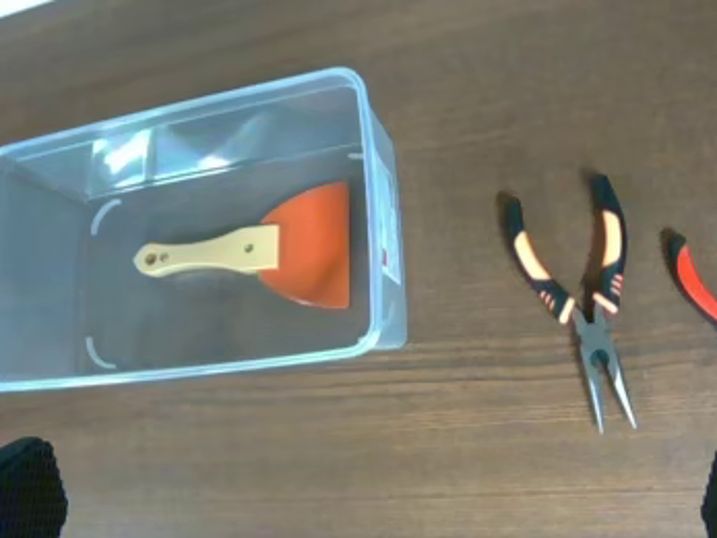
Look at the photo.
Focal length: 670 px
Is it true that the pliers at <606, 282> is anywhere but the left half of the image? yes
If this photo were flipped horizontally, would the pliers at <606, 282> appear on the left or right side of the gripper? left
